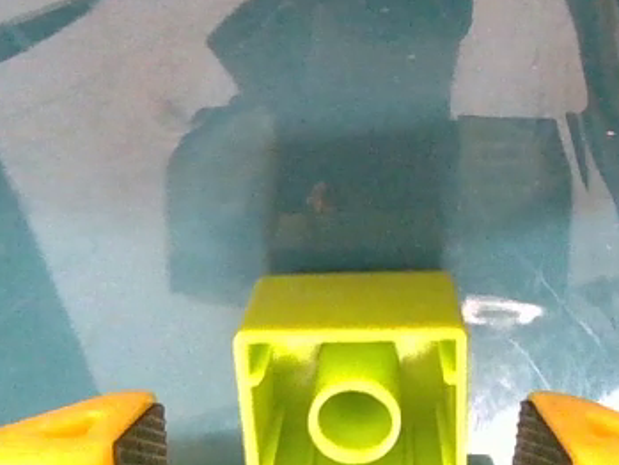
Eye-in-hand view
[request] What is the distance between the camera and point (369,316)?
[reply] 102 mm.
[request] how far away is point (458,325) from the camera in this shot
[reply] 96 mm.
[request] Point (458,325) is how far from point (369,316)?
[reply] 13 mm.
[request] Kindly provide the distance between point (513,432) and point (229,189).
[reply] 66 mm.
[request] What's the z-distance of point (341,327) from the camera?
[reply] 99 mm.
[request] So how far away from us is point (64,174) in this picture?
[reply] 115 mm.
